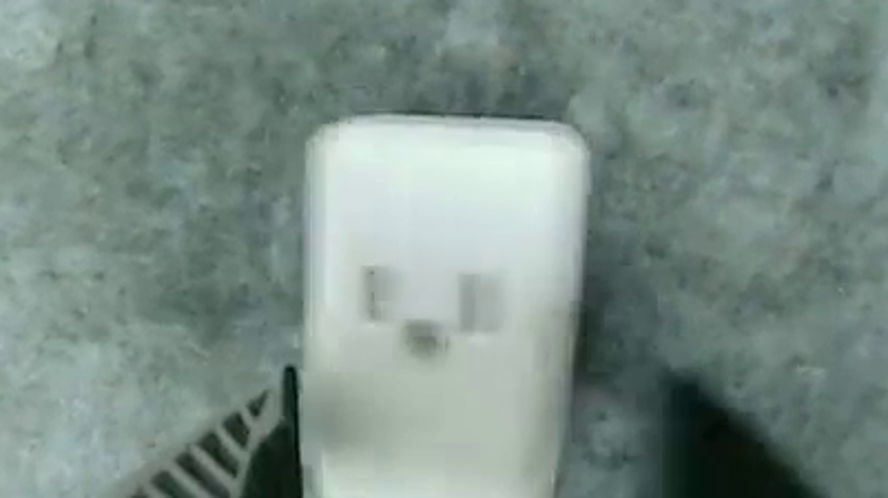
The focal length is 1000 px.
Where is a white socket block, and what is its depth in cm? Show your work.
Position in the image: (446, 224)
Opposite edges: (304, 341), (571, 354)
Size in pixels = √((571 − 304)² + (354 − 341)²) = 267 px
Physical size ≈ 3.1 cm
Distance from the camera = focal length × physical size / size in pixels = 1000 × 3.1 / 267 = 11.6 cm
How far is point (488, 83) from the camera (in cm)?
13.0
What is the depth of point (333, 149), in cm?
11.1
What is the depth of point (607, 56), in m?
0.125
